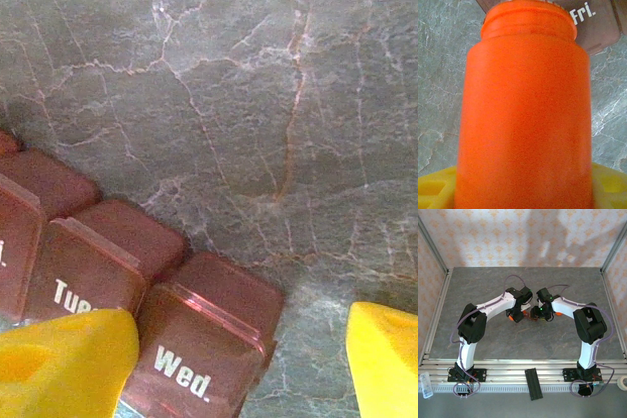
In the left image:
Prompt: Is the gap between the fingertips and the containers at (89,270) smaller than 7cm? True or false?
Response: True

